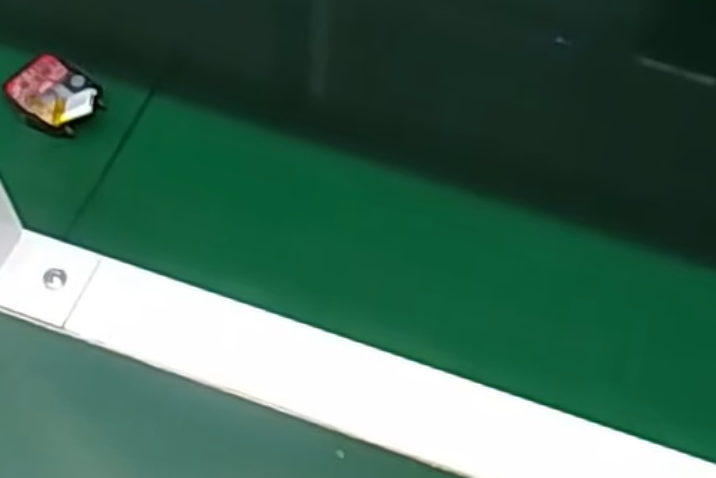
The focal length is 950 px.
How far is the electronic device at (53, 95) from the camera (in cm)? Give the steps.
Edges: (28, 61), (84, 122)
True size ≈ 4.2 cm
Size in the image = √((84 - 28)² + (122 - 61)²) = 83 px
Depth = focal length · true size / size in the image = 950 · 4.2 / 83 = 48.1 cm
